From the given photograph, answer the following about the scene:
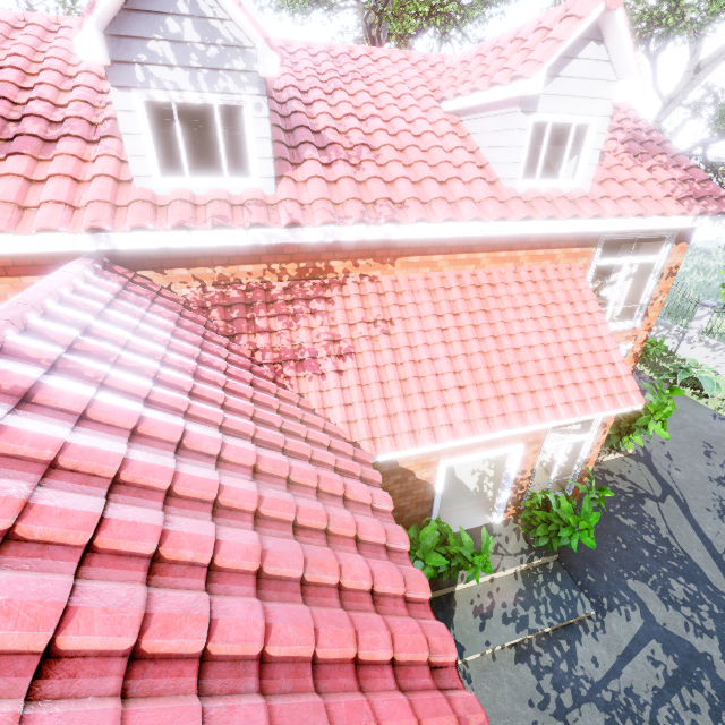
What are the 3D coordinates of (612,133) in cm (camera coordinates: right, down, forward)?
(598, -549, 867)

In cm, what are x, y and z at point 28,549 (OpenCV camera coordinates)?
(-185, 104, 201)

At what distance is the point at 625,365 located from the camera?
7.07 m

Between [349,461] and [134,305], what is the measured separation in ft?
11.7

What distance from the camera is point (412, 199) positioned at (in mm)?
5934

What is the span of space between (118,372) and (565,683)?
25.9 ft

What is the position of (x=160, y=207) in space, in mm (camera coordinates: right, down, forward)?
(-2837, -2169, 5086)

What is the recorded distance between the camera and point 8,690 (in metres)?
1.56

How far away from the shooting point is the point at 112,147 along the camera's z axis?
5.42 m

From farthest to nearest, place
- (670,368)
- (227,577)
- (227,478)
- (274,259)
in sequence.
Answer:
(670,368)
(274,259)
(227,478)
(227,577)

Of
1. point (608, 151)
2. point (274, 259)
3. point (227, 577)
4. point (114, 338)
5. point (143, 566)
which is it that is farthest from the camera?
point (608, 151)

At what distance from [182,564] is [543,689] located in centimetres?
645

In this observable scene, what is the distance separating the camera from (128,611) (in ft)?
6.52

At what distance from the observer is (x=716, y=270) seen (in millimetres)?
24844

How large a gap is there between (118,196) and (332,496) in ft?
16.3

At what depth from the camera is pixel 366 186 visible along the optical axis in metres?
6.06

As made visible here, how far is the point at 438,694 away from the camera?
283cm

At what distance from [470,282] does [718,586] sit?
7.77 metres

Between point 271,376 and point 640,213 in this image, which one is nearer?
point 271,376

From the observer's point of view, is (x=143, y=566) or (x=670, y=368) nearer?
(x=143, y=566)

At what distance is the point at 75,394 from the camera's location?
2.96m

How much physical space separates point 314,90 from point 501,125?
376 centimetres
